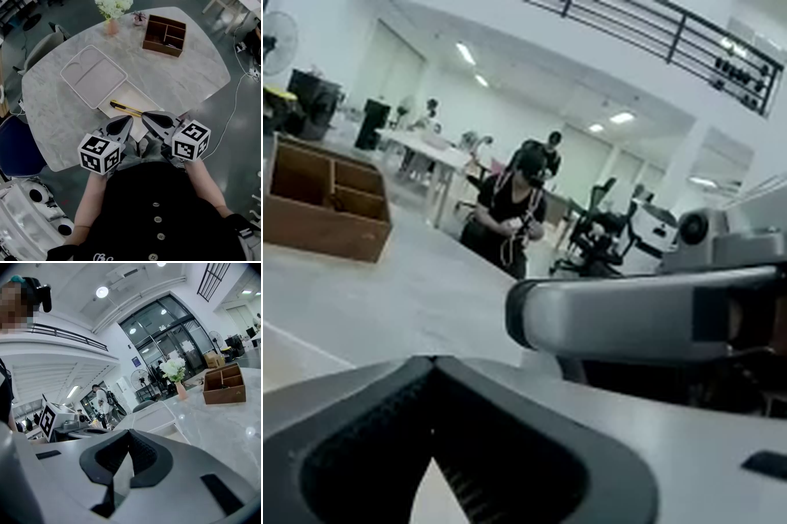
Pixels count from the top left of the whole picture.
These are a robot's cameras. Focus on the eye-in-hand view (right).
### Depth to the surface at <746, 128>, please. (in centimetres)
Close to 440.8 centimetres.

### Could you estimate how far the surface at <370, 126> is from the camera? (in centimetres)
Approximately 525.8 centimetres.

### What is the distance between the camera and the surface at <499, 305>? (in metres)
It's 0.620 metres away.

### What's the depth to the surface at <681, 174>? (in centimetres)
Maybe 456.2 centimetres.

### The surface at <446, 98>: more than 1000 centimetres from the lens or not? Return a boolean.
false

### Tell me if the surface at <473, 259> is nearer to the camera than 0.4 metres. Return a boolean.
false

